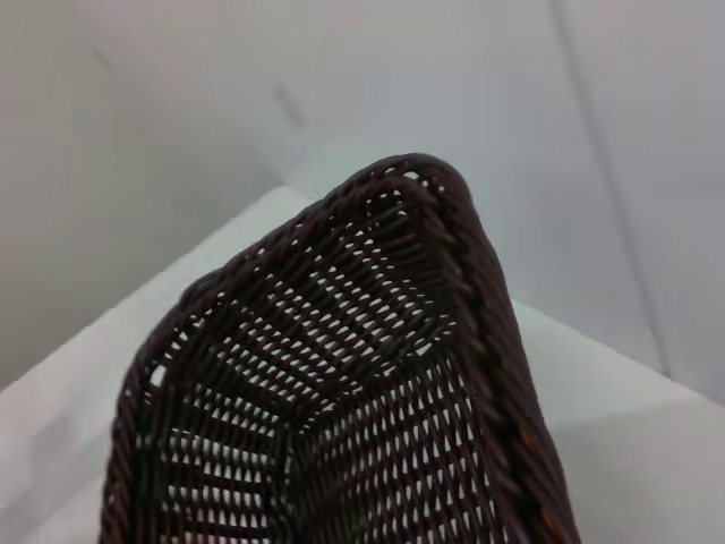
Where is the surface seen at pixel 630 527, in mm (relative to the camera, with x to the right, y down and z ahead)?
(148, 144, 394)

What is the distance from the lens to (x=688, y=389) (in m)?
0.443

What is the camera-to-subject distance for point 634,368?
471 millimetres

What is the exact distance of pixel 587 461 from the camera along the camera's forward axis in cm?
43.7

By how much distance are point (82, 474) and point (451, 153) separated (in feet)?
1.429

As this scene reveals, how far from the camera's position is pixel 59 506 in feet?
1.977

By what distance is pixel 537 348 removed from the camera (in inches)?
20.29

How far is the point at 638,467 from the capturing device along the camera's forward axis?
418mm

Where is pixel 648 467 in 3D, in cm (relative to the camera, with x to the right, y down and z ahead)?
(16.7, 11.7, 41.6)

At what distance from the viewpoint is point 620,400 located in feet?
1.504

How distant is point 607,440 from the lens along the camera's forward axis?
1.447 feet

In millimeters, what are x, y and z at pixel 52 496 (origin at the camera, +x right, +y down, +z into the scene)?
(-282, 199, 616)

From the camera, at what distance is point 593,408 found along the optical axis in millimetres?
463
